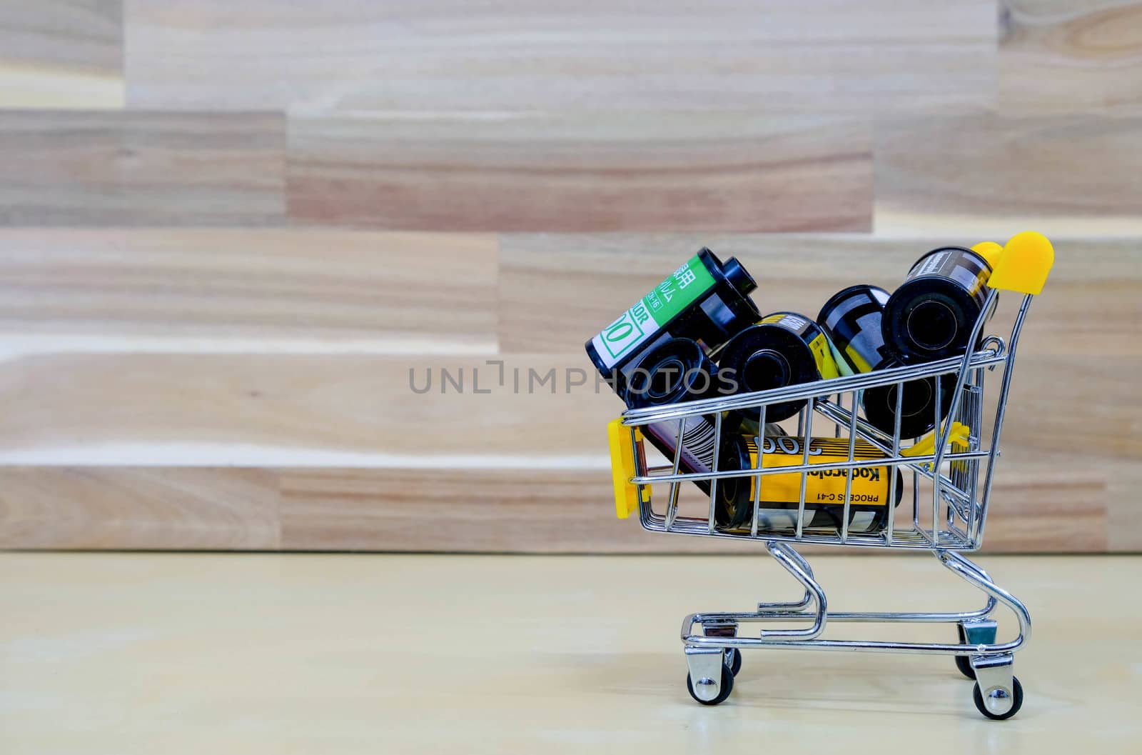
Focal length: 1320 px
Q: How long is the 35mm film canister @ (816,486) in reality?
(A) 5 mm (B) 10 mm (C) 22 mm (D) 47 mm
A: (D)
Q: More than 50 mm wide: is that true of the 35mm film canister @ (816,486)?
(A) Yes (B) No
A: (B)
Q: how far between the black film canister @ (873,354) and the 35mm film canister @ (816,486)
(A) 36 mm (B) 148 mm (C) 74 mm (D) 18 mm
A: (A)
